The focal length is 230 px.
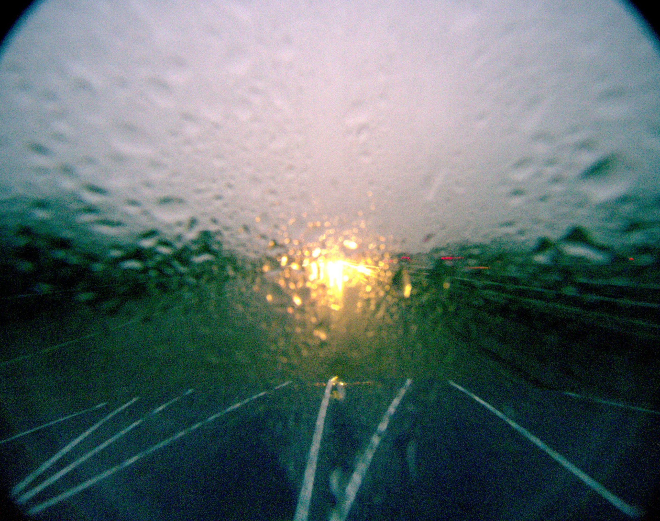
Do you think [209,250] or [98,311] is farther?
[209,250]

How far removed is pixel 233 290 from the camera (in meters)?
14.1

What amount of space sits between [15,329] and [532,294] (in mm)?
13972

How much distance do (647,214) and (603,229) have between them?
2683mm

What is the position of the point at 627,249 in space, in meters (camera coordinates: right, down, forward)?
(21.32, -0.77, 16.61)

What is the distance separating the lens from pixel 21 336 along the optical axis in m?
5.84

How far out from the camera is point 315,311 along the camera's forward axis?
24.9 ft

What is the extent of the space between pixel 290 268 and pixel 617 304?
44944 mm

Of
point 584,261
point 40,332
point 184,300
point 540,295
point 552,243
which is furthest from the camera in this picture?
point 552,243

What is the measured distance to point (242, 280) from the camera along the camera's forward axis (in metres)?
20.7

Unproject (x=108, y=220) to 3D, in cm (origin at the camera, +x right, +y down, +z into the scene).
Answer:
(-1208, -217, 1278)

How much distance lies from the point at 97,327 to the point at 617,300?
37.0ft

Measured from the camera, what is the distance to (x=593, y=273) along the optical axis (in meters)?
18.2

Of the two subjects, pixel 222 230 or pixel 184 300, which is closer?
pixel 184 300

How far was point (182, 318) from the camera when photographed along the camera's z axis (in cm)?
717

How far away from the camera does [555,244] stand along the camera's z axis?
63.0 m

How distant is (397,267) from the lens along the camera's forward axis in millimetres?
16446

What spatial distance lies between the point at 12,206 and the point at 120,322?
71.2 feet

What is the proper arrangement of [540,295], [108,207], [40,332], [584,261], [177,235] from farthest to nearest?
[177,235]
[584,261]
[108,207]
[40,332]
[540,295]

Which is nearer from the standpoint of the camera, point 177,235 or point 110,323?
point 110,323

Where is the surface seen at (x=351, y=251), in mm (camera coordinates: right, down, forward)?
(5220, -2206, 56703)

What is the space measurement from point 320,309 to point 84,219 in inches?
591

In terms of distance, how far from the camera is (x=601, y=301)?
12.8 feet
